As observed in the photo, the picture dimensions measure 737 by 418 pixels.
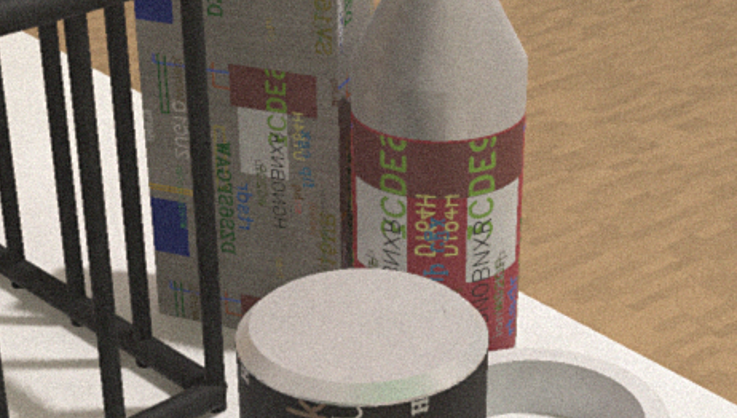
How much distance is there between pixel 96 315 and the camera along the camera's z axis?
0.555 metres

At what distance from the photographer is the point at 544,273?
2119mm

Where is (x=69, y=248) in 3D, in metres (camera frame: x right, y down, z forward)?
(-0.125, 0.016, 0.655)

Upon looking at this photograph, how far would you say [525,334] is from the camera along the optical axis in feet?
2.176

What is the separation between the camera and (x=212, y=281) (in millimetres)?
585

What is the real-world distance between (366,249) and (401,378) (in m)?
0.173

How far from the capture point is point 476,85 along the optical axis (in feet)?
1.821

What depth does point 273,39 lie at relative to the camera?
1.973 ft

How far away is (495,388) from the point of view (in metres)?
0.602

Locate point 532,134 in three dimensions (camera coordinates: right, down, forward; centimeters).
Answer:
(26.5, -12.0, 254.2)

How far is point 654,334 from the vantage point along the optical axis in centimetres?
197.2

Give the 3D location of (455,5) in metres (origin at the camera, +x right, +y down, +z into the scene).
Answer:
(0.031, -0.072, 0.554)

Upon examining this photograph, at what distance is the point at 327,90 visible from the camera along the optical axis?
1.973 ft
